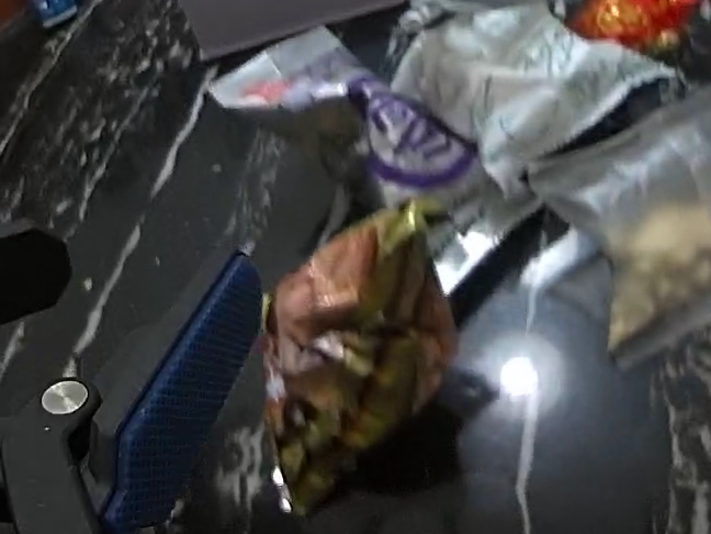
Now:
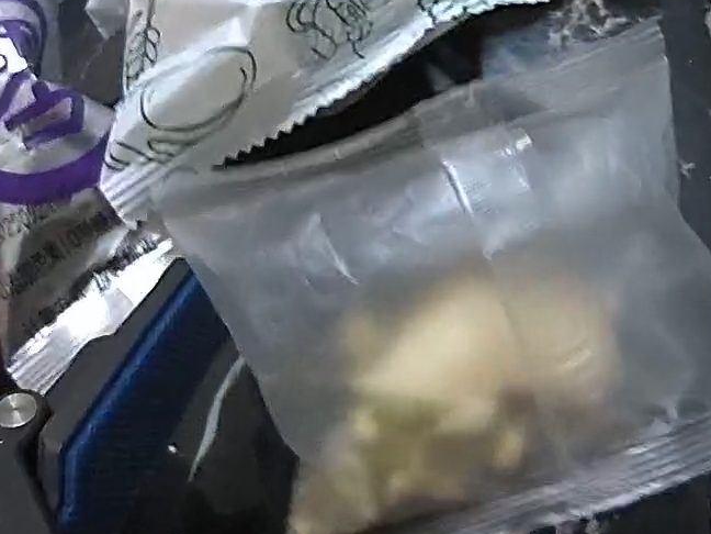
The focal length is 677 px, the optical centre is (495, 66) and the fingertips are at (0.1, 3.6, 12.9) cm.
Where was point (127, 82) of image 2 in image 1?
[480, 122]
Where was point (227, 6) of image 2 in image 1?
[538, 80]
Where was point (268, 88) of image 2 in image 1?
[560, 120]
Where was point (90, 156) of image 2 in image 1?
[462, 163]
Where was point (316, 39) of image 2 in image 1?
[579, 94]
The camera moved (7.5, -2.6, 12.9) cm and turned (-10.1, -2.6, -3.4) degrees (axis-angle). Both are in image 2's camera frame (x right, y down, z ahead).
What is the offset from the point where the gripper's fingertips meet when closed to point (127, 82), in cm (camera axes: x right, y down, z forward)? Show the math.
In image 1: (480, 122)
Lens distortion: too large to triangulate
Depth ≈ 11.6 cm
Right of the camera ≈ -7.0 cm
Down from the camera ≈ 0.3 cm
From the fingertips = (right, down, depth) - fingertips = (-7.0, 0.3, 11.6) - (0.1, 3.6, 12.9) = (-7.1, -3.3, -1.3) cm
Would closing now pinch that exact spot? no
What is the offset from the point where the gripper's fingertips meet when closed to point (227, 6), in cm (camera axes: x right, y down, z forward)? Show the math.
In image 1: (538, 80)
Lens distortion: noticeable, but triangulation still works here
Corrected for the turn = (538, 80) rotated by (10.1, 2.6, 3.4) degrees = (572, -37)
Disparity in x = 572 - 227 = 345 px
Pixels from centre = 572 - 495 = 77 px
Depth = (focal length · move right - pixels from centre · move ahead) / disparity = (677 · 7.5 - 77 · 12.9) / 345 = (5077.5 - 993.3) / 345 = 4084.2 / 345 = 11.8 cm
Right of the camera ≈ -5.0 cm
Down from the camera ≈ -1.1 cm
From the fingertips = (right, down, depth) - fingertips = (-5.0, -1.1, 11.8) - (0.1, 3.6, 12.9) = (-5.1, -4.7, -1.1) cm
Would closing now pinch that exact spot? no
